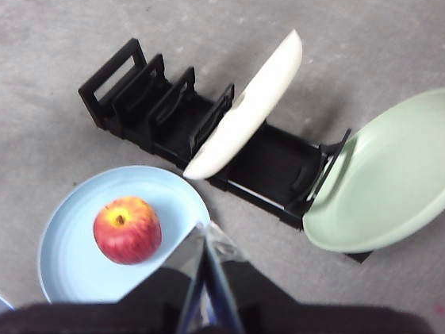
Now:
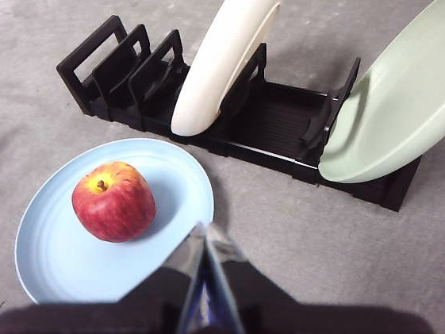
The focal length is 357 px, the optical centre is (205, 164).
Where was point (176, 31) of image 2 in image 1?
[192, 68]
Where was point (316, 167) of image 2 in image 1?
[301, 217]
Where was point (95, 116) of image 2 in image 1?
[108, 130]
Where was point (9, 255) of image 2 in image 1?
[29, 260]
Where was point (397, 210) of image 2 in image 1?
[360, 262]
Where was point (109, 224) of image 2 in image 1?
[124, 255]
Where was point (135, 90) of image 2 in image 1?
[150, 122]
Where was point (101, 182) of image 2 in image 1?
[119, 217]
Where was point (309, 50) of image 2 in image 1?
[309, 92]
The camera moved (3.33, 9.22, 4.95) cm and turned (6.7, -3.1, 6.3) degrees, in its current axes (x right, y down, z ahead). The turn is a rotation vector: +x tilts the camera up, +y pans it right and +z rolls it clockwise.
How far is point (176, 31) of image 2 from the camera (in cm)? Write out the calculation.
Match in image 1: (192, 68)
Lens distortion: small
Without the rotation = (192, 68) rotated by (-6.7, 3.1, -6.3) degrees = (203, 113)
Shift in y = 113 - 31 = 82 px
Pixels from centre = 113 - 164 = -51 px
Depth = (focal length * move down - pixels from centre * move ahead) / shift = (357 * 9.22 - (-51) * 4.95) / 82 = (3291.54 - (-252.45)) / 82 = 3543.99 / 82 = 43.2 cm
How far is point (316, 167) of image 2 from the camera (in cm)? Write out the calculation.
Match in image 1: (301, 217)
Lens distortion: small
Without the rotation = (301, 217) rotated by (-6.7, 3.1, -6.3) degrees = (332, 249)
Shift in y = 249 - 167 = 82 px
Pixels from centre = 249 - 164 = 85 px
Depth = (focal length * move down - pixels from centre * move ahead) / shift = (357 * 9.22 - 85 * 4.95) / 82 = (3291.54 - 420.75) / 82 = 2870.79 / 82 = 35.0 cm
